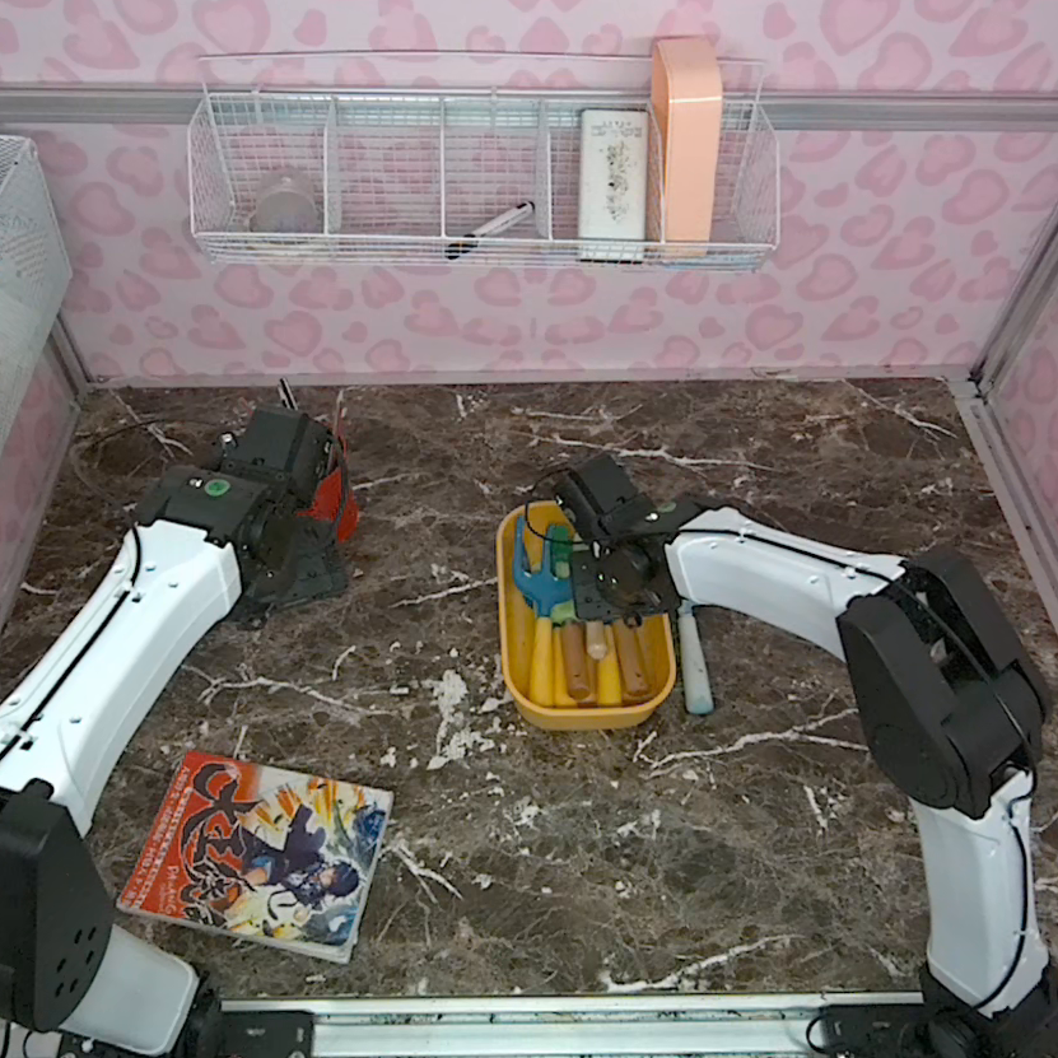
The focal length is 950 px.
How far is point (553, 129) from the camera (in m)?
0.968
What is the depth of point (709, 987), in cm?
78.9
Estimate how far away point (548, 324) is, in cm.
121.7
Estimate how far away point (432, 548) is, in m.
1.076
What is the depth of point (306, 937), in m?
0.789
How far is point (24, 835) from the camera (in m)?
0.417
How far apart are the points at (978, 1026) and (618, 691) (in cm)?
38.6
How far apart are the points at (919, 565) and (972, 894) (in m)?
0.214
